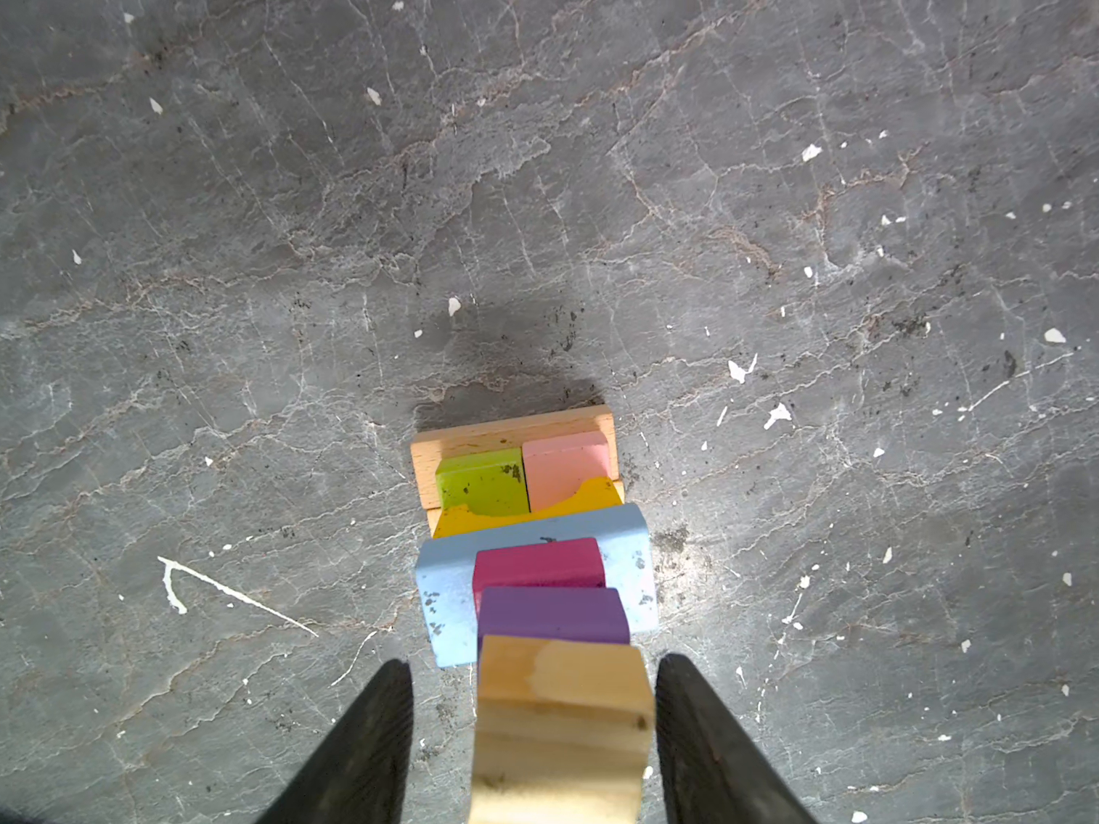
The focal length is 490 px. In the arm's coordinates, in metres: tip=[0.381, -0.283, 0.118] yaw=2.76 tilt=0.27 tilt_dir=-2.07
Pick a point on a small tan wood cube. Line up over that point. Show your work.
Small tan wood cube: pixel (562, 732)
Going straight down, the gripper lands at: (531, 694)
Offset right in the picture ≈ 0.004 m
Offset up in the picture ≈ 0.003 m
Picture right, in the arm's axes = (cos(yaw), sin(yaw)) = (cos(2.76), sin(2.76)) = (-0.928, 0.372)
Picture up, in the arm's axes = (-sin(yaw), cos(yaw)) = (-0.372, -0.928)
Move = offset right × picture right + offset up × picture up = 0.004 × (-0.928, 0.372) + 0.003 × (-0.372, -0.928) = (-0.005, -0.001) m
New position = tip + move = (0.381, -0.283) + (-0.005, -0.001) = (0.376, -0.284) m
Length of the move = √((-0.005)² + (-0.001)²) = 0.005 m
Already lined up (within 0.02 m)? 0.005 < 0.02, so yes
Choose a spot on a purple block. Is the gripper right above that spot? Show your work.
Purple block: pixel (524, 611)
Going straight down, the gripper lands at: (531, 694)
Offset right in the picture ≈ -0.001 m
Offset up in the picture ≈ 0.010 m
Picture right, in the arm's axes = (cos(yaw), sin(yaw)) = (cos(2.76), sin(2.76)) = (-0.928, 0.372)
Picture up, in the arm's axes = (-sin(yaw), cos(yaw)) = (-0.372, -0.928)
Move = offset right × picture right + offset up × picture up = -0.001 × (-0.928, 0.372) + 0.010 × (-0.372, -0.928) = (-0.003, -0.010) m
New position = tip + move = (0.381, -0.283) + (-0.003, -0.010) = (0.378, -0.293) m
Length of the move = √((-0.003)² + (-0.010)²) = 0.010 m
Lined up (within 0.02 m)? 0.010 < 0.02, so yes
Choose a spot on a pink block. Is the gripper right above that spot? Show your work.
Pink block: pixel (562, 460)
Going straight down, the gripper lands at: (531, 694)
Offset right in the picture ≈ 0.013 m
Offset up in the picture ≈ 0.021 m
Picture right, in the arm's axes = (cos(yaw), sin(yaw)) = (cos(2.76), sin(2.76)) = (-0.928, 0.372)
Picture up, in the arm's axes = (-sin(yaw), cos(yaw)) = (-0.372, -0.928)
Move = offset right × picture right + offset up × picture up = 0.013 × (-0.928, 0.372) + 0.021 × (-0.372, -0.928) = (-0.020, -0.015) m
New position = tip + move = (0.381, -0.283) + (-0.020, -0.015) = (0.361, -0.298) m
Length of the move = √((-0.020)² + (-0.015)²) = 0.025 m
Lined up (within 0.02 m)? 0.025 ≥ 0.02, so no
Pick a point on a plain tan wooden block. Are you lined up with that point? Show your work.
Plain tan wooden block: pixel (437, 445)
Going straight down, the gripper lands at: (531, 694)
Offset right in the picture ≈ -0.031 m
Offset up in the picture ≈ 0.023 m
Picture right, in the arm's axes = (cos(yaw), sin(yaw)) = (cos(2.76), sin(2.76)) = (-0.928, 0.372)
Picture up, in the arm's axes = (-sin(yaw), cos(yaw)) = (-0.372, -0.928)
Move = offset right × picture right + offset up × picture up = -0.031 × (-0.928, 0.372) + 0.023 × (-0.372, -0.928) = (0.020, -0.033) m
New position = tip + move = (0.381, -0.283) + (0.020, -0.033) = (0.401, -0.316) m
Length of the move = √(0.020² + (-0.033)²) = 0.039 m
Lined up (within 0.02 m)? 0.039 ≥ 0.02, so no
